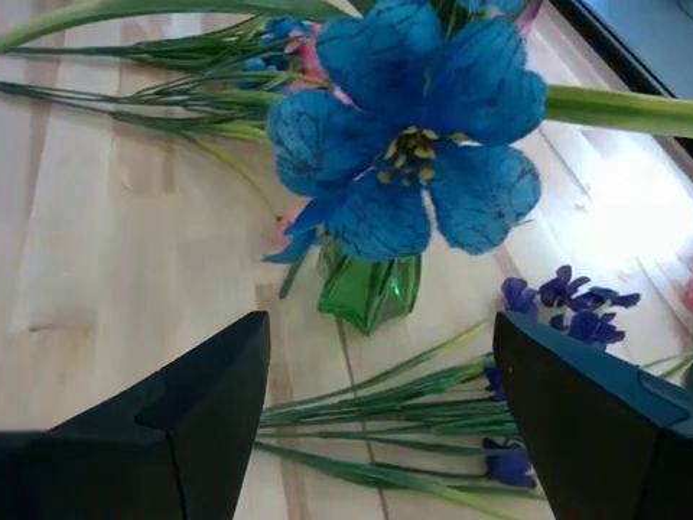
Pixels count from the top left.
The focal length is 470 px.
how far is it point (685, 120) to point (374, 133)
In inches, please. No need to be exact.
3 inches
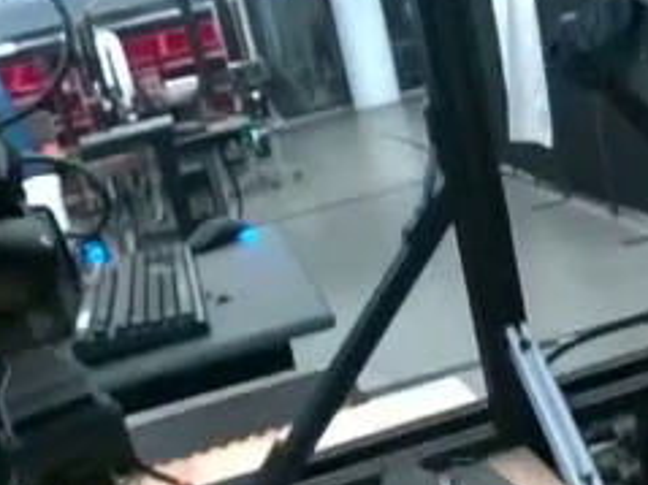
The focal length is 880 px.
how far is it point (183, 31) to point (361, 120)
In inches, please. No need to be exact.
41 inches
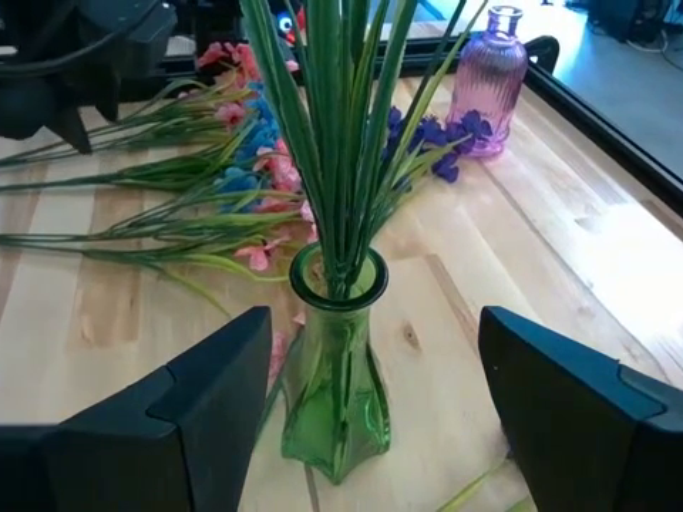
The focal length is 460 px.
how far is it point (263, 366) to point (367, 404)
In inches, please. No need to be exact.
5 inches
